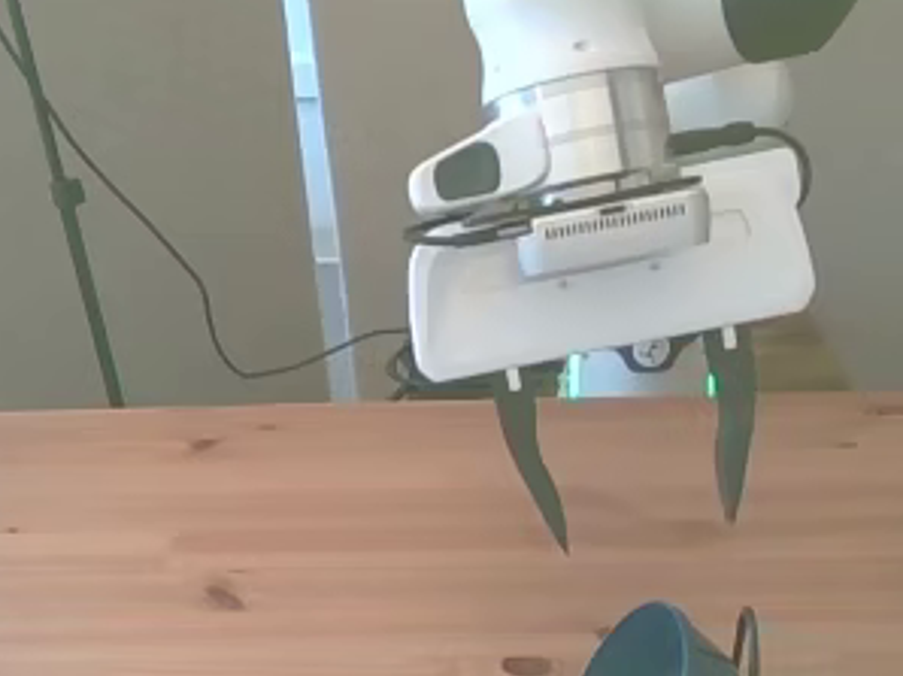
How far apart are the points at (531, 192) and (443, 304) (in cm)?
6.8
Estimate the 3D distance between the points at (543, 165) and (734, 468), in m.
0.177
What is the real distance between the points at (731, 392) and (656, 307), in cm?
5.8
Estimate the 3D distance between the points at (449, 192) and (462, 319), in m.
0.061
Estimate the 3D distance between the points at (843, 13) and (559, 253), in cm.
18.7
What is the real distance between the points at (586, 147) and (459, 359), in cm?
11.5
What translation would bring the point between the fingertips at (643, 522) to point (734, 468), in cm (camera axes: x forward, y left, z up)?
-1.5, -4.3, 2.8
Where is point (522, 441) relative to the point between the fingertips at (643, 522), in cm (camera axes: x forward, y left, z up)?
-1.8, 6.3, 4.1
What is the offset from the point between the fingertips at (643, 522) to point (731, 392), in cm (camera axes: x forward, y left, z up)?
-2.0, -4.1, 6.5
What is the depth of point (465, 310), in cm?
57.5
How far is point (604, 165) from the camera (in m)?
0.541
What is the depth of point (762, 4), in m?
0.571
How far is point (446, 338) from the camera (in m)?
0.576
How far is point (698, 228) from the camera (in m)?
0.573
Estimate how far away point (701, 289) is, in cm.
57.5
